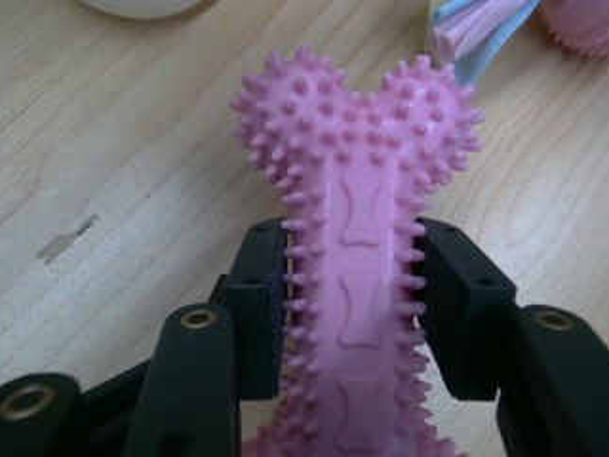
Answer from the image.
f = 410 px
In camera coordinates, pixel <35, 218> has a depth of 4.9 inches.
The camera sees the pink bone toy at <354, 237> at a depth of 3.3 inches.
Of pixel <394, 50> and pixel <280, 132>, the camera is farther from pixel <394, 50>.
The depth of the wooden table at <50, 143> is 5.1 inches.
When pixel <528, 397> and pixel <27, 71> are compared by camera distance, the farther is pixel <27, 71>.
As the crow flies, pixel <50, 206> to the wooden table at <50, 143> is 0.8 inches.
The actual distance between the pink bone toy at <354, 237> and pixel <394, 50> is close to 3.7 inches.
